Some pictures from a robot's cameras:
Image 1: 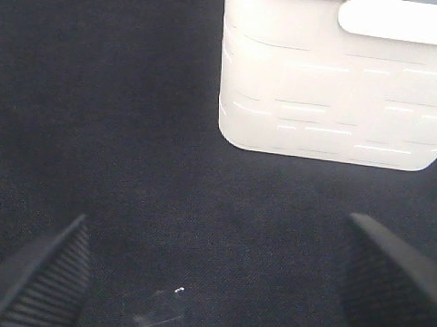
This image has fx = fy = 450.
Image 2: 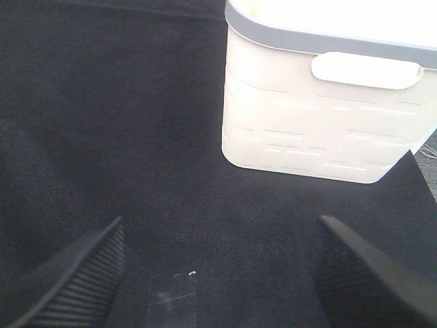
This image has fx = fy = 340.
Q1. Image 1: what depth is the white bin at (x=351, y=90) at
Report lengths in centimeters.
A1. The distance between the lens and the white bin at (x=351, y=90) is 35.0 cm.

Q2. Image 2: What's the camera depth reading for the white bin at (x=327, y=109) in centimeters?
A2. The range from the camera to the white bin at (x=327, y=109) is 33.6 cm.

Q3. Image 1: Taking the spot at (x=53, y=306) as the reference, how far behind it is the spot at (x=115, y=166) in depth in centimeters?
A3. Relative to the spot at (x=53, y=306), the spot at (x=115, y=166) is further back by 31.3 cm.

